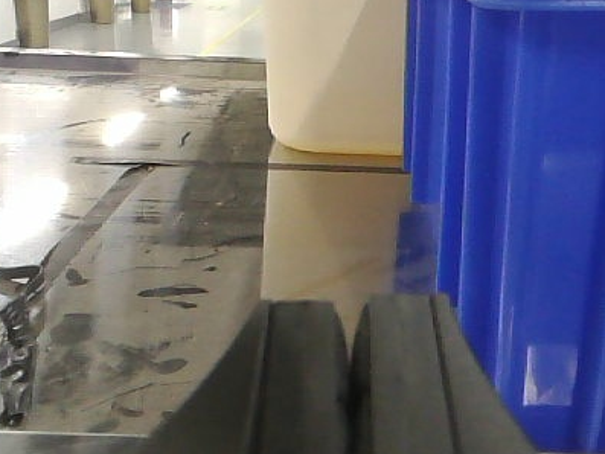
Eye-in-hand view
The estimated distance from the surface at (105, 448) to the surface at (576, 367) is 158 mm.
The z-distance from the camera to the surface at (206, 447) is 79 mm.
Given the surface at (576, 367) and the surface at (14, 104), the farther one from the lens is the surface at (14, 104).
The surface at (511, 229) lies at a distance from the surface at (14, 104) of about 646 mm.
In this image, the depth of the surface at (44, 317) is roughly 356 mm.
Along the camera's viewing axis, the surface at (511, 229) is 231 mm out.
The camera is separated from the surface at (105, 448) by 268 mm.
